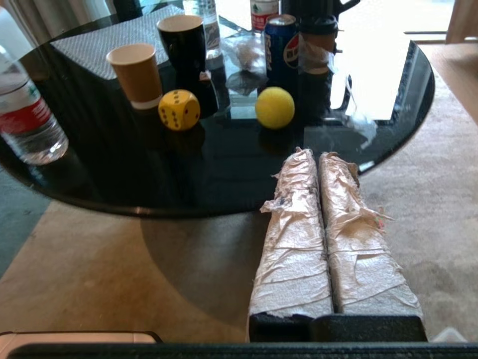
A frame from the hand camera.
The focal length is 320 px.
Operator: Taking max over x of the image's centre point and the brown paper cup, which would be picked, the centre or the object?
A. the centre
B. the object
Robot: A
Operator: In a Ken Burns effect going from the yellow die at 179,110 to the matte yellow-green tennis ball, does the view drift right or left?
A. left
B. right
Robot: B
Operator: Which edge of the image, left or right, should be trimmed inward to remove the matte yellow-green tennis ball while keeping the brown paper cup?
A. left
B. right
Robot: B
